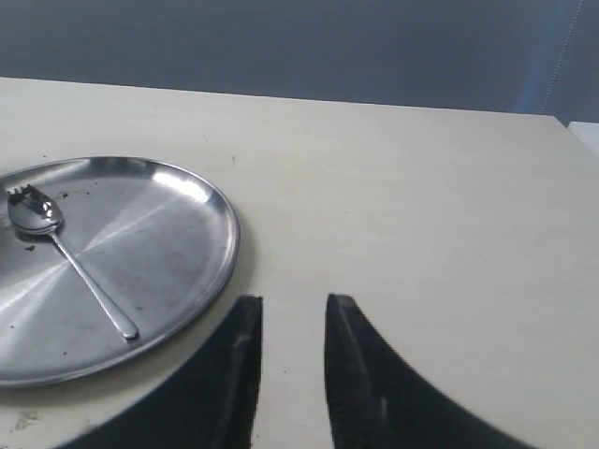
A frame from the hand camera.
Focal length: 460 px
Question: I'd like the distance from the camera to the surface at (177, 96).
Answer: 632 millimetres

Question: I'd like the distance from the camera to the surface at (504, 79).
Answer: 804 millimetres

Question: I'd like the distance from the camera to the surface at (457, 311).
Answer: 348 millimetres

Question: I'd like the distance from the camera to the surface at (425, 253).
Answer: 399 millimetres

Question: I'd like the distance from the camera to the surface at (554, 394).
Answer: 296 millimetres

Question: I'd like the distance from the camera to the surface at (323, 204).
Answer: 450 millimetres

